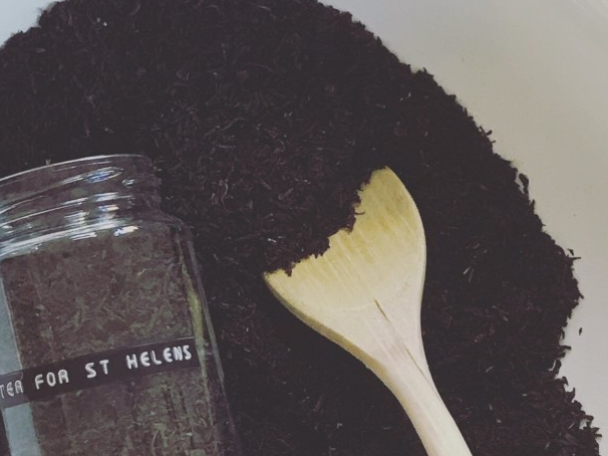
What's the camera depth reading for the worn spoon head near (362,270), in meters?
0.364 m.
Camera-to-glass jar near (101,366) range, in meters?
0.342 m.
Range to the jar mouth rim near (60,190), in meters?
0.357 m.
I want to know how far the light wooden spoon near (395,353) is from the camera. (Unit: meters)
0.356 m.
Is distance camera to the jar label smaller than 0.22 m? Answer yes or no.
No.
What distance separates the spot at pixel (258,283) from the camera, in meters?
0.375 m.
